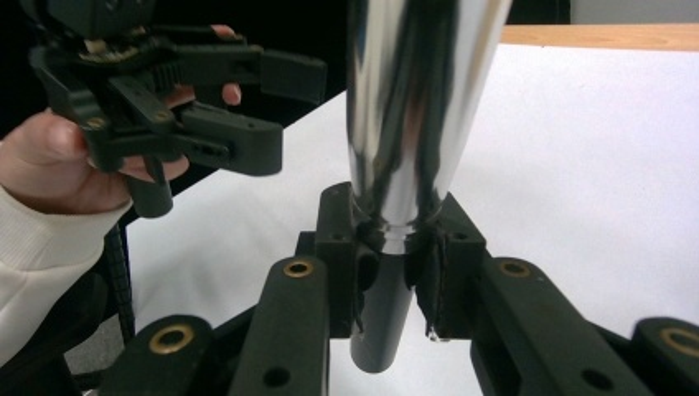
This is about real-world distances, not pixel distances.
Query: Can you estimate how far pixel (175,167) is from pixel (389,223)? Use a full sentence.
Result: As the crow flies, pixel (389,223) to pixel (175,167) is 0.169 m.
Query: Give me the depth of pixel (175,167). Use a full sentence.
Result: The camera is separated from pixel (175,167) by 0.205 m.
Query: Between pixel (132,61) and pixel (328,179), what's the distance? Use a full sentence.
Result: Measured point to point, pixel (132,61) and pixel (328,179) are 0.209 m apart.
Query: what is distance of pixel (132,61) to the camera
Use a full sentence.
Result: The camera sees pixel (132,61) at a depth of 0.173 m.
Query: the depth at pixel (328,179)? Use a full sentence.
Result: The depth at pixel (328,179) is 0.358 m.
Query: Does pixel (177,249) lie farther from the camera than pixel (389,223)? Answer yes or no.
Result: yes
